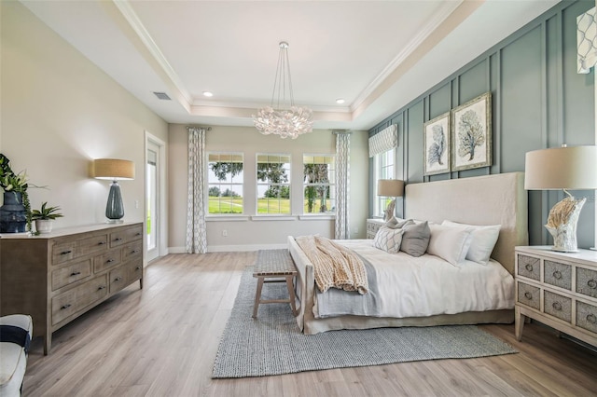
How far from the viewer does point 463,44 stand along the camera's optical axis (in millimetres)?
2770

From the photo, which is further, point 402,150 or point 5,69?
point 402,150

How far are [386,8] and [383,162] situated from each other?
3.41 metres

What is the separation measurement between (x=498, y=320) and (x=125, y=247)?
3.95m

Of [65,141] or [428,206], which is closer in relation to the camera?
[65,141]

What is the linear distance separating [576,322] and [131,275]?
4.10 m

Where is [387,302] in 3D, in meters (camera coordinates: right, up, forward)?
(0.77, -0.90, 2.31)

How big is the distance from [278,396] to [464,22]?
10.9 feet

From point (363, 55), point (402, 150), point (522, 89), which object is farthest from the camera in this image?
point (402, 150)

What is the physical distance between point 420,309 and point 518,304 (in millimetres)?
753

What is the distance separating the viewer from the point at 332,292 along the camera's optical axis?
7.34 feet

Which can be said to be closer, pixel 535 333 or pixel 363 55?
pixel 535 333

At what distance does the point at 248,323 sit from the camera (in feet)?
8.13

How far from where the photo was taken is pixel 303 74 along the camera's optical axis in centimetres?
400

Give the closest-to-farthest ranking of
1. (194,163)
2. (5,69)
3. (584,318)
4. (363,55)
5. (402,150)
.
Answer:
1. (584,318)
2. (5,69)
3. (363,55)
4. (402,150)
5. (194,163)

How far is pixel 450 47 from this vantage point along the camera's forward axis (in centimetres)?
283

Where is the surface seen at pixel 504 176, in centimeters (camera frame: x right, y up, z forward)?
(199, 21, 259)

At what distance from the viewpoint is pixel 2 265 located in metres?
1.94

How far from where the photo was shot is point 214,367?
72.1 inches

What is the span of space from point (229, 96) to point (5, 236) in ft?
12.3

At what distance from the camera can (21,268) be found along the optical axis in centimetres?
196

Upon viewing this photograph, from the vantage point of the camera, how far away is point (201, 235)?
18.4 feet

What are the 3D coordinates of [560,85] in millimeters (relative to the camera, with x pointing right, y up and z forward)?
(2177, 943, 2227)
